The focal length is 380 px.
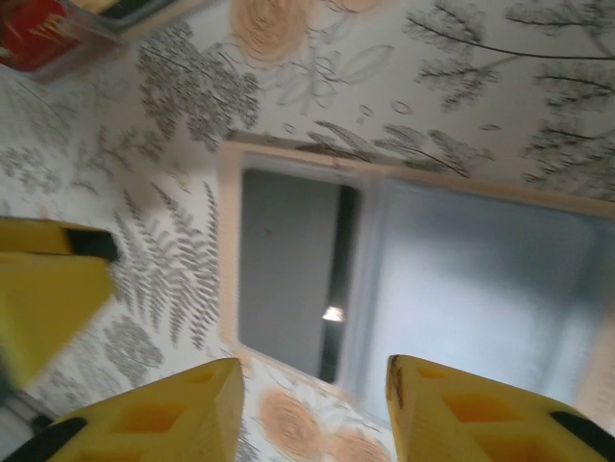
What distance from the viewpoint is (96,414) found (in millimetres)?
64

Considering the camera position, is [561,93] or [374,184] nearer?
[561,93]

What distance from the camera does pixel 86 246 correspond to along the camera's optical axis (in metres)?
0.17

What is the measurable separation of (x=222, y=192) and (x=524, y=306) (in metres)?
0.14

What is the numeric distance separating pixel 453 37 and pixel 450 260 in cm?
6.9

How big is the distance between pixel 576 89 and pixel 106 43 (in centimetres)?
21.3

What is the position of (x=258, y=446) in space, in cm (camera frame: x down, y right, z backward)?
(12.1, -3.0, -21.0)

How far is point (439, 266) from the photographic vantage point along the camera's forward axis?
122 millimetres

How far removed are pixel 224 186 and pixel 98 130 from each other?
10.9cm

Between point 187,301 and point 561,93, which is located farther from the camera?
point 187,301

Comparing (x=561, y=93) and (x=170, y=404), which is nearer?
(x=170, y=404)

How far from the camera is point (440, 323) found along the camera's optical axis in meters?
0.13

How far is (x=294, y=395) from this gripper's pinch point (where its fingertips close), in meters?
0.10

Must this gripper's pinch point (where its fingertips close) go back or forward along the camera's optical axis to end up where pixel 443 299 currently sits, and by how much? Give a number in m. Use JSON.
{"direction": "forward", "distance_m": 0.030}

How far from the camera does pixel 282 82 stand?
0.496 feet

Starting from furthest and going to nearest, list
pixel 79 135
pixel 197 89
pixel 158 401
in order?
pixel 79 135 > pixel 197 89 > pixel 158 401

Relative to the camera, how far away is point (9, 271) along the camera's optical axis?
0.10 meters

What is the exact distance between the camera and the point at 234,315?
196 millimetres

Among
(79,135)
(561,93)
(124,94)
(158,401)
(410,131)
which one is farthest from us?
(79,135)

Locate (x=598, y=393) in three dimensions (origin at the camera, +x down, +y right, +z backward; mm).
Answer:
(48, 85, -110)

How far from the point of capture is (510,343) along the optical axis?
0.11m

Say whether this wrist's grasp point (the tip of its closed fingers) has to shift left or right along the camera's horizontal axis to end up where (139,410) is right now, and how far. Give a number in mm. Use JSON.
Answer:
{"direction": "left", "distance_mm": 33}

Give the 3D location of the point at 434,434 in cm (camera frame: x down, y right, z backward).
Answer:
(3.3, 2.0, -6.1)

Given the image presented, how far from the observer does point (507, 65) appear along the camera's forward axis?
0.357 feet

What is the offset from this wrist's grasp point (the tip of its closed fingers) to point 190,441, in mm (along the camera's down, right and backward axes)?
(-3, -20, 36)

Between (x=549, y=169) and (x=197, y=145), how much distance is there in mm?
149

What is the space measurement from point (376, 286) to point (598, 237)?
2.67 inches
